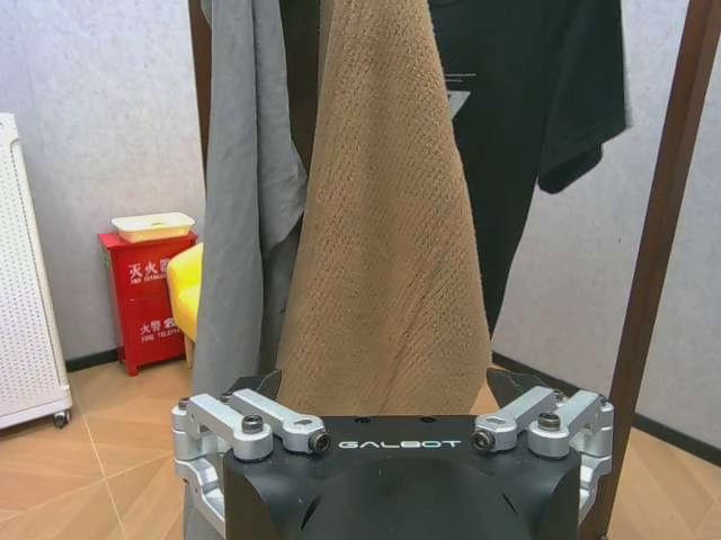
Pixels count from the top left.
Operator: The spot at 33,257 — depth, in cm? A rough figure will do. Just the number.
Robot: 140
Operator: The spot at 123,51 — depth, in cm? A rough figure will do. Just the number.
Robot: 177
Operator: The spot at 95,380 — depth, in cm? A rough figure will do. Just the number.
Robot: 183
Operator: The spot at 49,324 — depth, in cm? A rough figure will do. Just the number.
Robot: 147
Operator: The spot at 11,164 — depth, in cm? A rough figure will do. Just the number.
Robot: 131
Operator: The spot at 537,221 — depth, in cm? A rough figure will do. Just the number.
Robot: 178
